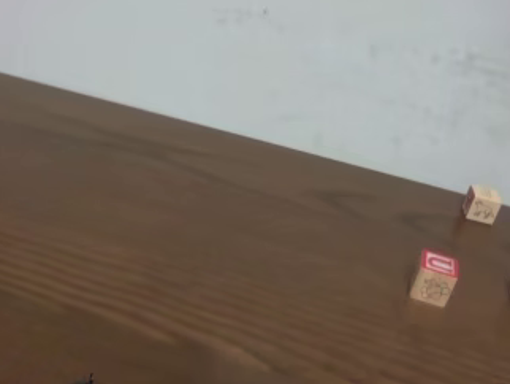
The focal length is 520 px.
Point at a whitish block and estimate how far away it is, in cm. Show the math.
Location: (434, 283)
Edge pixels: (429, 301), (442, 256)
Size in the image = √((442 - 429)² + (301 - 256)²) = 47 px
Real size ≈ 3.8 cm
Distance = focal length × real size / size in the image = 520 × 3.8 / 47 = 42.0 cm
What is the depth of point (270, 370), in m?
0.328
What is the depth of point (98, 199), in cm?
45.4
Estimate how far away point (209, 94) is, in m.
0.610
